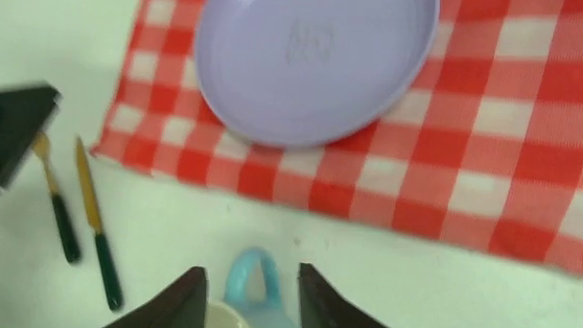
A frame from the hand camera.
<question>Straight-line check: does the plate at column 307, row 50 lie within 10 cm of the fingertips? Return JSON.</question>
<answer>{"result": false}</answer>
<question>Is rightward gripper motion going to take it away from the cloth at column 481, row 162? Return JSON.</question>
<answer>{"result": false}</answer>
<question>If the robot picked up the plate at column 307, row 50 and carried it over to the cloth at column 481, row 162, would it move up or down in the image? Return JSON.</question>
<answer>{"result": "down"}</answer>
